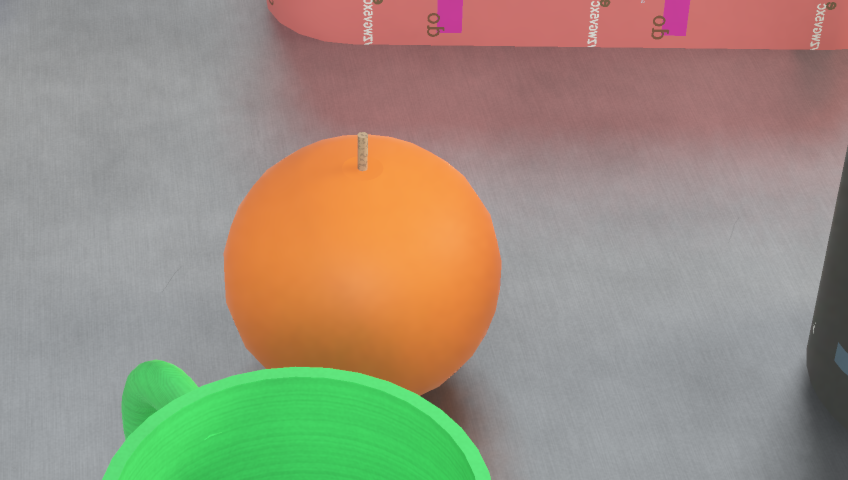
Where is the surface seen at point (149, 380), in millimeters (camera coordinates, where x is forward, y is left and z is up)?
(399, 59, -30)

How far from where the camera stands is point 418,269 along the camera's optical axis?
452mm

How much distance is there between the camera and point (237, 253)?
46.7 centimetres

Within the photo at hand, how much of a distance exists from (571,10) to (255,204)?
190 mm

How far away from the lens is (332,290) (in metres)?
0.450

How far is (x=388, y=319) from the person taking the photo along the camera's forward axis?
45.2 cm

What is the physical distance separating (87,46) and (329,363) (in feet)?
0.692

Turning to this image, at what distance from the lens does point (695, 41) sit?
24.77 inches

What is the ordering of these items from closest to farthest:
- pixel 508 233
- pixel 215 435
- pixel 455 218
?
1. pixel 215 435
2. pixel 455 218
3. pixel 508 233

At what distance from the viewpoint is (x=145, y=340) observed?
0.511m

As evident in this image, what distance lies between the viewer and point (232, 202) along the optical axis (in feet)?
1.837

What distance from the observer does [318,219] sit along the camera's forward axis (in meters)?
0.454

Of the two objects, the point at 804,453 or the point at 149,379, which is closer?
the point at 149,379

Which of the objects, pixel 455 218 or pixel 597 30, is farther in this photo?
pixel 597 30

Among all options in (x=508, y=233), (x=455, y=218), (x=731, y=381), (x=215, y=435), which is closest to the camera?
(x=215, y=435)

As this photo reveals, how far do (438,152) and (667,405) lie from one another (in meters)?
0.127

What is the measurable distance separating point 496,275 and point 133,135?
0.161 m

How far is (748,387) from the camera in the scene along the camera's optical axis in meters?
0.502

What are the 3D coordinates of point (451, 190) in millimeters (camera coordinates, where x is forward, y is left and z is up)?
(467, -7, 12)

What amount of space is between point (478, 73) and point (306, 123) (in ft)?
0.206

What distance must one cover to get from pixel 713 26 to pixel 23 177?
232mm

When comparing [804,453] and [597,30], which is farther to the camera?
[597,30]

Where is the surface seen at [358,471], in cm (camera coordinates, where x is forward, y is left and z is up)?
(39.9, 1.4, -4.9)
